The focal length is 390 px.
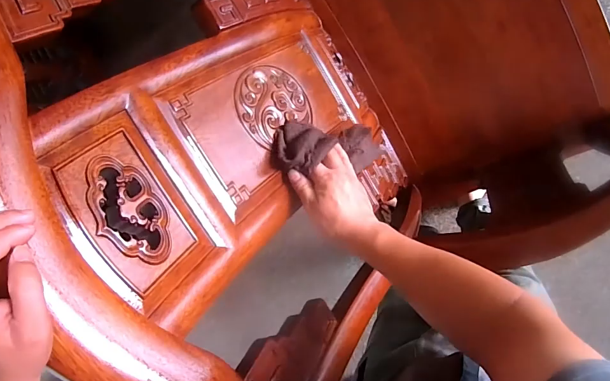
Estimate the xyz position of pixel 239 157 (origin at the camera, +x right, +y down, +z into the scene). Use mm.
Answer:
(-80, -41, 477)

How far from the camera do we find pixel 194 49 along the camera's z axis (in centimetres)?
45.6

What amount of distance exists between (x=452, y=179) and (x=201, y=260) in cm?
55.3

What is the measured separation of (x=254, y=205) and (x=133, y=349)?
0.238 metres

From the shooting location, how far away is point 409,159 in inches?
30.99

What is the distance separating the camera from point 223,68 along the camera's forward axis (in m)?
0.487

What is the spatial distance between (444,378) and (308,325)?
0.179m

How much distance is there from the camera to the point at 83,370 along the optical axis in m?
0.251

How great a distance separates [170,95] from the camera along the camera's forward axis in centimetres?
42.3

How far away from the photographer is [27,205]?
24.9cm

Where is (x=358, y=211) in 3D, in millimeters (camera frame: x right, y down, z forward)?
(66, 26, 483)

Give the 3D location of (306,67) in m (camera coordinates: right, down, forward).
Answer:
(0.002, -0.195, 0.601)

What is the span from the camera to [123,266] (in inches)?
12.55

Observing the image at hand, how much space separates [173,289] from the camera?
355 mm

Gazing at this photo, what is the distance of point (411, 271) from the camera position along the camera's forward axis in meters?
0.406
